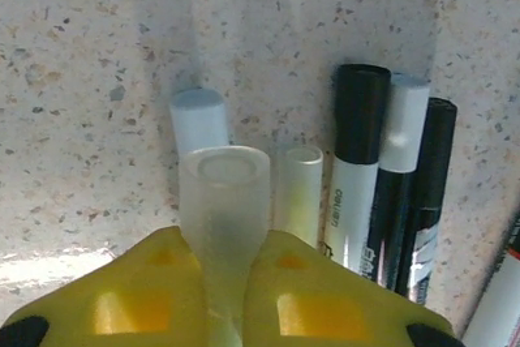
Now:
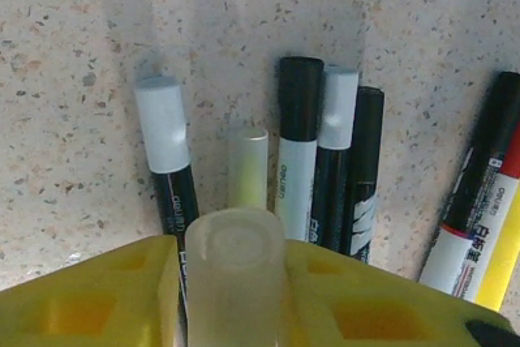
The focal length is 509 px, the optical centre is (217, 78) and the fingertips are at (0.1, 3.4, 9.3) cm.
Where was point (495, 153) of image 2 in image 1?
out of view
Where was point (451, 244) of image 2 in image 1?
[518, 271]
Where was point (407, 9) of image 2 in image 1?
[486, 8]
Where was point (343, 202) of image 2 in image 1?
[403, 230]
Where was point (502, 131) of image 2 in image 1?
out of view
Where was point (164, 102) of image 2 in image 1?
[203, 121]
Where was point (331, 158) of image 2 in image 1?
[393, 181]
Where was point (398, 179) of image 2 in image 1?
[461, 199]
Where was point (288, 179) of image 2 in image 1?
[343, 205]
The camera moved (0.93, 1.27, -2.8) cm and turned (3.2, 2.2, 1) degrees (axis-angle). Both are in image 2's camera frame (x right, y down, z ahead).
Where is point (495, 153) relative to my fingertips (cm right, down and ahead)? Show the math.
In image 1: out of view, so can't triangulate
Depth ≈ 23.7 cm
Right of the camera ≈ 13.1 cm
Down from the camera ≈ 3.5 cm
Offset = (right, down, depth) − fingertips = (13.1, 3.5, 23.7) − (0.1, 3.4, 9.3) = (13.0, 0.1, 14.4) cm
Is that point where the fingertips would close? no
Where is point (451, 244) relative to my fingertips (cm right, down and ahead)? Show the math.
In image 1: (518, 271)
Lens distortion: small
Corrected for the turn = (518, 271) rotated by (-3.2, -2.2, -1) degrees = (502, 294)
Shift in x = 502 − 451 = 51 px
Pixels from centre = 502 − 217 = 285 px
Depth = (focal length × move right − pixels from centre × move ahead) / shift = (509 × 0.93 − 285 × (-2.8)) / 51 = (473.37 − (-798)) / 51 = 1271.37 / 51 = 24.9 cm
Right of the camera ≈ 11.6 cm
Down from the camera ≈ 8.2 cm
Offset = (right, down, depth) − fingertips = (11.6, 8.2, 24.9) − (0.1, 3.4, 9.3) = (11.5, 4.8, 15.6) cm
Is that point where the fingertips would close? no
